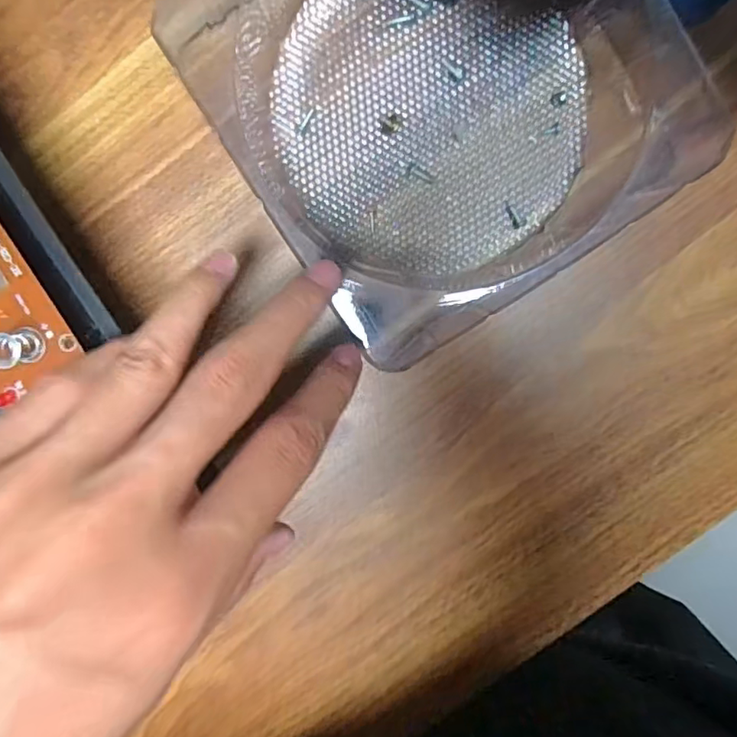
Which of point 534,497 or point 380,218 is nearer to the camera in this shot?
point 380,218

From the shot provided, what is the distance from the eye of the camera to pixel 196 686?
0.292 metres

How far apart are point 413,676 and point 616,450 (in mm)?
153

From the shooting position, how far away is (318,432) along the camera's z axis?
0.165 metres

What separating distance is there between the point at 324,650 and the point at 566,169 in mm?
259

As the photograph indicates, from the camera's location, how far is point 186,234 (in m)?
0.245

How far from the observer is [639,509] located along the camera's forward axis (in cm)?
27.3

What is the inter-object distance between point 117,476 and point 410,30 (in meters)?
0.214

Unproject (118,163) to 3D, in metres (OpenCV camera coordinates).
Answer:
(-0.112, -0.092, 0.240)

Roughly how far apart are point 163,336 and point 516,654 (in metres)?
0.239

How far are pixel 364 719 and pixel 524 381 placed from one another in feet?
0.637

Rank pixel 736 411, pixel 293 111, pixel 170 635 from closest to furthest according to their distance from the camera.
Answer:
pixel 170 635
pixel 293 111
pixel 736 411

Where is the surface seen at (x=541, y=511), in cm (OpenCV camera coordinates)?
(8.4, 6.9, 27.3)

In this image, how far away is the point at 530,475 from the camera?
269 millimetres

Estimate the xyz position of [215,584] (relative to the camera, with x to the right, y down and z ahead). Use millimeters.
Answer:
(-37, 52, 137)

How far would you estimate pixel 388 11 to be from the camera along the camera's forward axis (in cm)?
22.8

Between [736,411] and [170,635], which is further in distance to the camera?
[736,411]

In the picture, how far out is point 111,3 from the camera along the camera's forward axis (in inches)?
8.94

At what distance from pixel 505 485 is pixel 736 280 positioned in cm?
14.3

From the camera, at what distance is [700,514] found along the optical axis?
27.1cm

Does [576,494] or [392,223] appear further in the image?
[576,494]

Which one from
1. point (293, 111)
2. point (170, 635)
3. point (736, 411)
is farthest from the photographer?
point (736, 411)

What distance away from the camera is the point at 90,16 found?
0.228 metres
